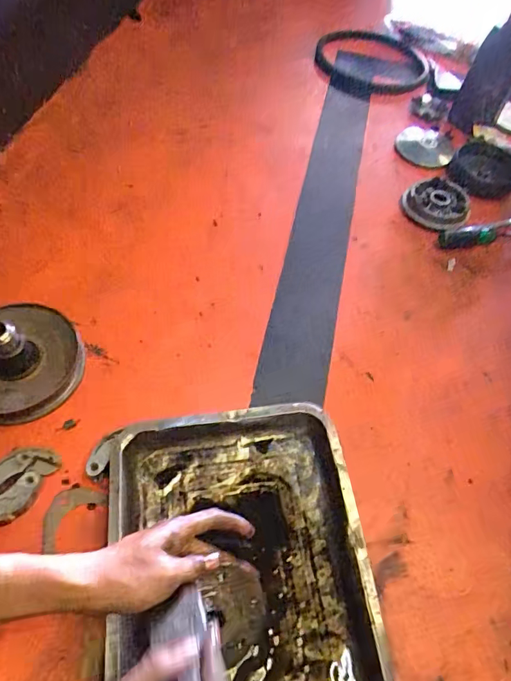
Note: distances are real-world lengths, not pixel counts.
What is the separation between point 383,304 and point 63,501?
522 millimetres

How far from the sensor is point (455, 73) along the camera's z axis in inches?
48.02

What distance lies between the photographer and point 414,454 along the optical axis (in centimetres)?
57.8

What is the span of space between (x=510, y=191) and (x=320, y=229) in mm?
385

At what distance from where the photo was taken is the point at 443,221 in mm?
816

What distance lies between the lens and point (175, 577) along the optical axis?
0.377 metres

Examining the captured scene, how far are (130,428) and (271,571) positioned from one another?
22.5cm

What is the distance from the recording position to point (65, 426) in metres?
0.568

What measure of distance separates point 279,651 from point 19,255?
692 millimetres

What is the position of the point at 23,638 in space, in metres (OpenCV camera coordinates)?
(-0.224, 0.289, 0.441)

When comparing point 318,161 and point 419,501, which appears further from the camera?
point 318,161

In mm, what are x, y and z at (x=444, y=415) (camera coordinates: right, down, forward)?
(253, 101, 612)

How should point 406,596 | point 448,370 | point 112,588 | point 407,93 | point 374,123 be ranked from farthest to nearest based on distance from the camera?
point 407,93 > point 374,123 > point 448,370 > point 406,596 > point 112,588

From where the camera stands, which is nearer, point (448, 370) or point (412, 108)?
point (448, 370)

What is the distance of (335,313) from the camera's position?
696mm

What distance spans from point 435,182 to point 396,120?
11.26 inches

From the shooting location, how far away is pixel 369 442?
1.911ft

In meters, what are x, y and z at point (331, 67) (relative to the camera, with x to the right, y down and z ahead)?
(0.200, -0.719, 1.204)

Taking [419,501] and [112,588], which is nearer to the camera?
[112,588]

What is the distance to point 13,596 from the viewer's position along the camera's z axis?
0.344m

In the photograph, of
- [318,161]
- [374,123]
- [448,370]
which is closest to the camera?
[448,370]

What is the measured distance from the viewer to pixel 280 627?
463 millimetres

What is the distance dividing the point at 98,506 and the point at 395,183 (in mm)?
801
